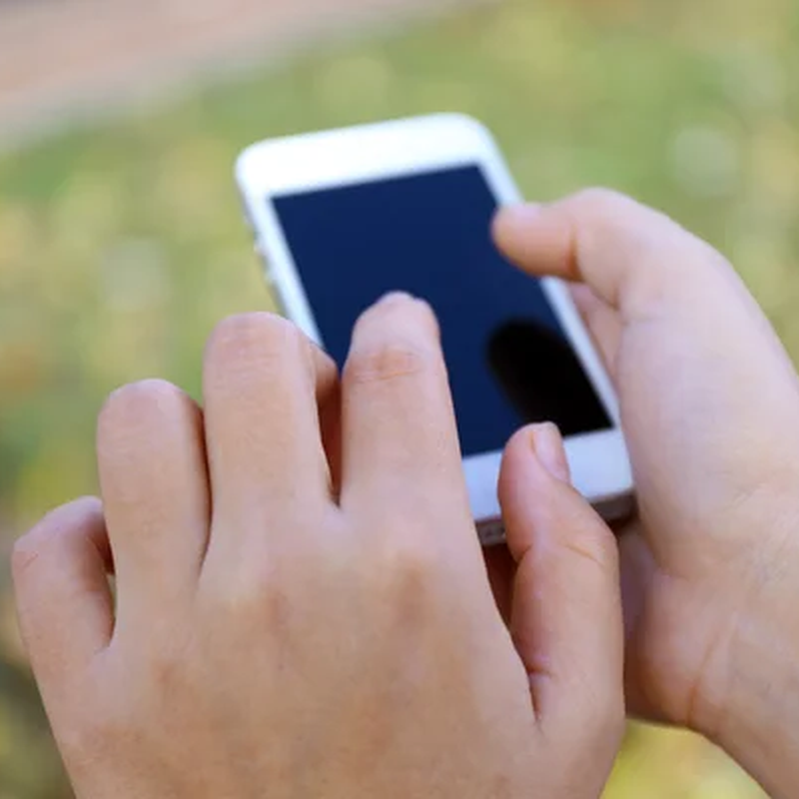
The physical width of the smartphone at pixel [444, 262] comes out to 54 mm.
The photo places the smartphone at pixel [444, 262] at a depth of 423 mm.
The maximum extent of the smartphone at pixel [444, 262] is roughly 112 mm.
